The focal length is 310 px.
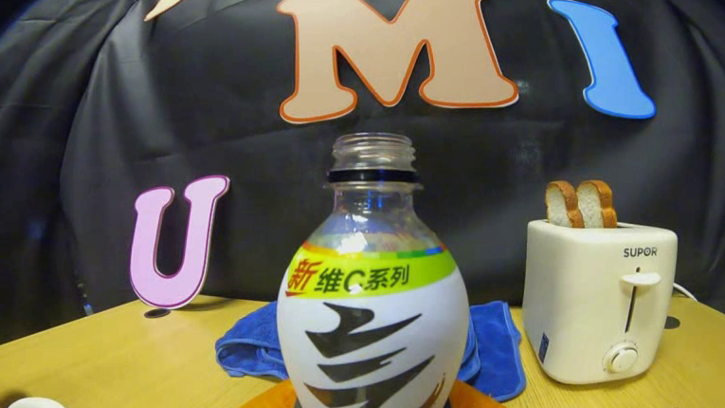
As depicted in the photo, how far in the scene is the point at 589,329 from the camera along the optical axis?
0.18m

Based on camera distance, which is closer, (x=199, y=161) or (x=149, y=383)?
(x=149, y=383)

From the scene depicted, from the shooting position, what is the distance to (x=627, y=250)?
163mm

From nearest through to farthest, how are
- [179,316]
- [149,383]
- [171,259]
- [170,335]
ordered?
1. [149,383]
2. [170,335]
3. [179,316]
4. [171,259]

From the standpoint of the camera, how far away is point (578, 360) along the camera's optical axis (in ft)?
0.58

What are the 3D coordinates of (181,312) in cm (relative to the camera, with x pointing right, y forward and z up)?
(-35.2, 47.7, -22.1)

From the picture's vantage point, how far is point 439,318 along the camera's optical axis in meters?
0.07

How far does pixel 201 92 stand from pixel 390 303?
65.2 cm

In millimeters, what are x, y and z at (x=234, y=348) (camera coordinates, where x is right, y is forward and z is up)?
(-142, 276, -172)

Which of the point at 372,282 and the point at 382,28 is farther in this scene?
the point at 382,28

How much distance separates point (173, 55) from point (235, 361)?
0.76 m

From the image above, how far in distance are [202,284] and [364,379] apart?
522mm

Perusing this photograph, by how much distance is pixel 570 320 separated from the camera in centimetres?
19.1

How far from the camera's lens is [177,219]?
56.6 cm

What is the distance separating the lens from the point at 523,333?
318 mm

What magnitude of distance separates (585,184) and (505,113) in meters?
0.17

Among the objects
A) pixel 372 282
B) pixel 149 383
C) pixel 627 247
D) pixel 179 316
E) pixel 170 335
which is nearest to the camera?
pixel 372 282

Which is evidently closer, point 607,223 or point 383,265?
point 383,265

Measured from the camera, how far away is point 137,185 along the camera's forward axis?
60.6 centimetres

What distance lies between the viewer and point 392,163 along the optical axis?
88 millimetres

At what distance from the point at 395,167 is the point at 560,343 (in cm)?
23.9

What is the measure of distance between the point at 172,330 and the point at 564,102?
2.398ft

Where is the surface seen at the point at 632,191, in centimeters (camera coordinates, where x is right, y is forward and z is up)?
(40.3, 32.8, 4.1)
